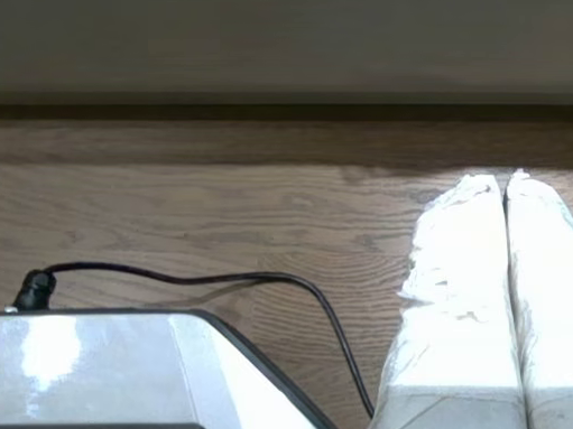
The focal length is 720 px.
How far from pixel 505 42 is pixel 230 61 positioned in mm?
275

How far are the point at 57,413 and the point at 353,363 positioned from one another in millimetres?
325

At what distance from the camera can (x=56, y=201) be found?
3.189ft

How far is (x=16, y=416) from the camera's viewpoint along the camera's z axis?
2.117 ft

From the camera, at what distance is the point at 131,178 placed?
0.958 m

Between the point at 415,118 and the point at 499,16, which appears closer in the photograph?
the point at 499,16

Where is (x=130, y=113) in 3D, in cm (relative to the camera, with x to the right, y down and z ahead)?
(-18.7, -12.2, 97.7)

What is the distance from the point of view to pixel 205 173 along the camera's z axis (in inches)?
36.92

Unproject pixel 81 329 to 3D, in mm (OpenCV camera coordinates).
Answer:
(-166, 98, 654)

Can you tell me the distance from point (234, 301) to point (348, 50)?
33.1cm

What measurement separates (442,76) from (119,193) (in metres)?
0.429

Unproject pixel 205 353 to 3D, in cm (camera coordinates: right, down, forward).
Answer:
(-6.4, 11.6, 62.4)

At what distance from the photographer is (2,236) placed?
38.43 inches

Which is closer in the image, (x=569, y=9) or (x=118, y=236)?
(x=569, y=9)

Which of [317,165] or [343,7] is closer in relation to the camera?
[343,7]

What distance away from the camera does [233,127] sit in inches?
37.16

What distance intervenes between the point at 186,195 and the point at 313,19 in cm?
33.8

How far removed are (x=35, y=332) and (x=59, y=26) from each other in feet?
0.920

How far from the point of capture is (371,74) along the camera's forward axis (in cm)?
75.8

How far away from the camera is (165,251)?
0.924 m

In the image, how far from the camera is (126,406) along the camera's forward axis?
628mm
